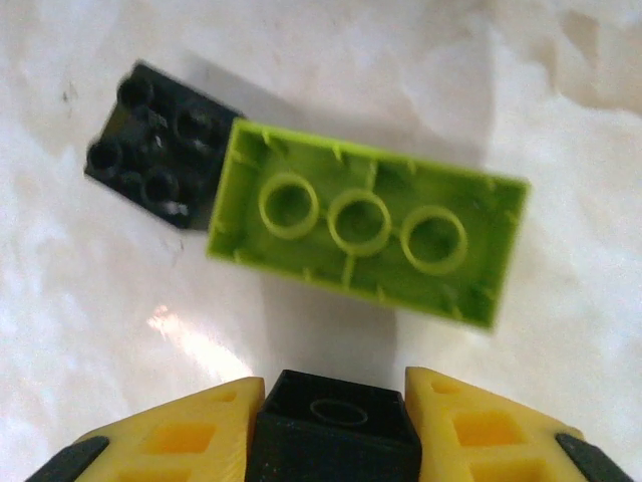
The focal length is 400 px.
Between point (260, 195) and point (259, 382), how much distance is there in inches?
1.66

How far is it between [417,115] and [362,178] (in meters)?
0.029

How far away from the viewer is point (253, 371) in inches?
4.34

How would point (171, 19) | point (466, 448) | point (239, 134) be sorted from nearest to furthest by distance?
1. point (466, 448)
2. point (239, 134)
3. point (171, 19)

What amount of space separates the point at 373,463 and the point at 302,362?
4.4 cm

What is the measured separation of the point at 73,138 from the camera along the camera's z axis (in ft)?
0.388

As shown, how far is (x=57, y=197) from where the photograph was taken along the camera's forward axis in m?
0.119

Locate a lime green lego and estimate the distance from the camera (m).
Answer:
(366, 237), 0.088 m

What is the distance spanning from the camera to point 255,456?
70 millimetres

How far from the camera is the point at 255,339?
110mm

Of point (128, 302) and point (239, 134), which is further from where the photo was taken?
point (128, 302)

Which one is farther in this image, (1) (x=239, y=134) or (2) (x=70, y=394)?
(2) (x=70, y=394)

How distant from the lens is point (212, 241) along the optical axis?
8.7 cm

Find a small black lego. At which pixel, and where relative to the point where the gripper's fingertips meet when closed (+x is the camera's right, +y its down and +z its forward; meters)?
[336,417], offset (0.002, -0.002, -0.017)

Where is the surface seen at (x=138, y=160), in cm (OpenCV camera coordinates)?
(-4.3, -2.0, 9.3)

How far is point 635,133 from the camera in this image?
0.314 ft

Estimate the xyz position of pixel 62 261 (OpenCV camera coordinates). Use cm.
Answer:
(-7.9, 0.5, 11.9)

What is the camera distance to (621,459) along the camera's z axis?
9.7cm

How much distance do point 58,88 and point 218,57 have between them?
52 mm
